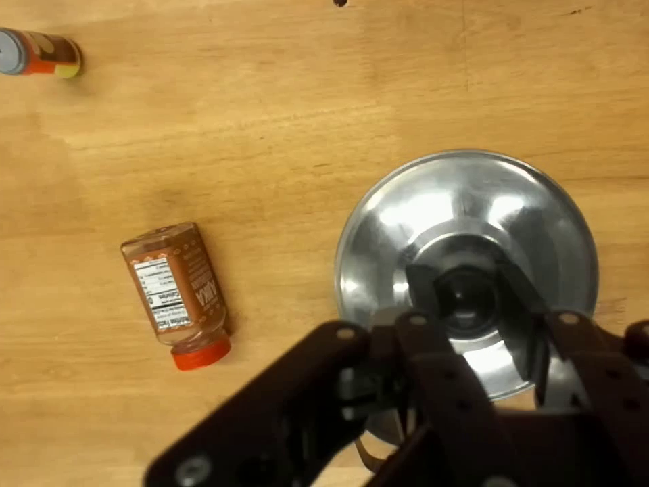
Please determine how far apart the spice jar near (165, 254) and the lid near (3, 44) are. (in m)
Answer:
Around 0.160 metres
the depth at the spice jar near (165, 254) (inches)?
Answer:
Around 13.9 inches
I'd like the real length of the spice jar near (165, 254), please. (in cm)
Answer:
Around 10.8 centimetres
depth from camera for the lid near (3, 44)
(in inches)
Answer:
Around 12.1 inches
